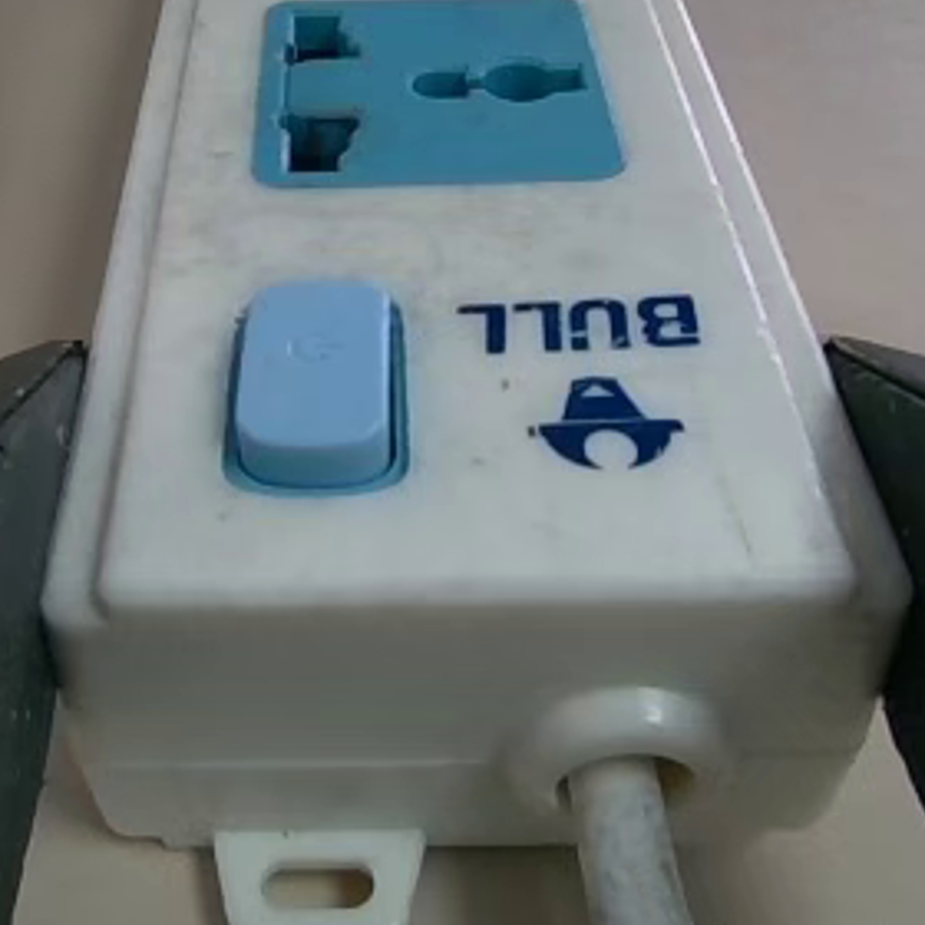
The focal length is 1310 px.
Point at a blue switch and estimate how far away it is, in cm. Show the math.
Location: (315, 384)
Edges: (232, 384), (398, 384)
Span in pixels = 398 − 232 = 166 px
Physical span ≈ 1.2 cm
Depth = focal length × physical span / span in pixels = 1310 × 1.2 / 166 = 9.5 cm
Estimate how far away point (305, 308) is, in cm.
9.7
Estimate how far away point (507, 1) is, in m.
0.138
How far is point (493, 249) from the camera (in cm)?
10.7
